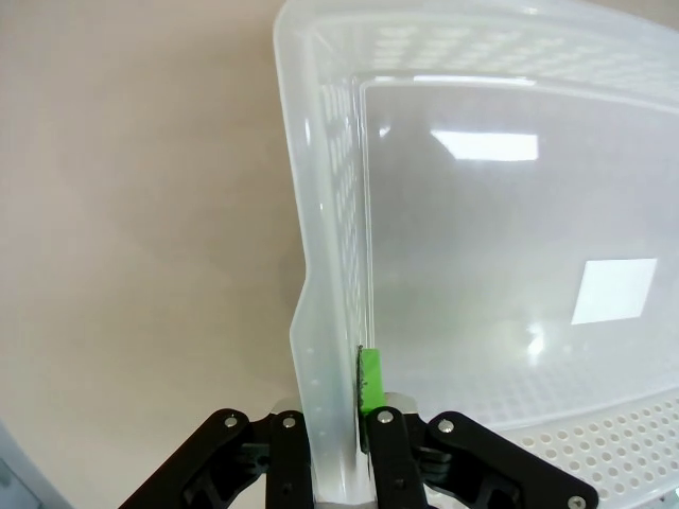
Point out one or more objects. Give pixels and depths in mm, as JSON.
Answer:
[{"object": "basket", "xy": [328, 244], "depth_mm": 96}]

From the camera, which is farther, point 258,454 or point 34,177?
point 34,177

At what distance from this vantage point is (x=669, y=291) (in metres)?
0.166

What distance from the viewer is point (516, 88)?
135 mm

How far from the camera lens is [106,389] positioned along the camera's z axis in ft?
0.678

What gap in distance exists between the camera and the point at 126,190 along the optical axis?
152mm

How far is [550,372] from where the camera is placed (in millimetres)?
181

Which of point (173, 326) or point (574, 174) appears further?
point (173, 326)

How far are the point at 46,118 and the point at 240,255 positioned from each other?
12.1cm

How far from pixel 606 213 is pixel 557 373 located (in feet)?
0.294

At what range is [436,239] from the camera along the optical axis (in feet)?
0.529

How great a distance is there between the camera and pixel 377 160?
5.97 inches

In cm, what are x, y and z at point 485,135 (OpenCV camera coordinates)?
(6.0, -5.1, 14.5)

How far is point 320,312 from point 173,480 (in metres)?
0.057

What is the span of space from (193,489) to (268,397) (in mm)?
121

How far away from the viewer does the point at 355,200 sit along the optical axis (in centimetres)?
15.6

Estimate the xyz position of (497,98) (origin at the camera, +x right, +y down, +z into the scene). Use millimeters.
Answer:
(64, -66, 138)

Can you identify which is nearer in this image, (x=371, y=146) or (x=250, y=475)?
(x=250, y=475)
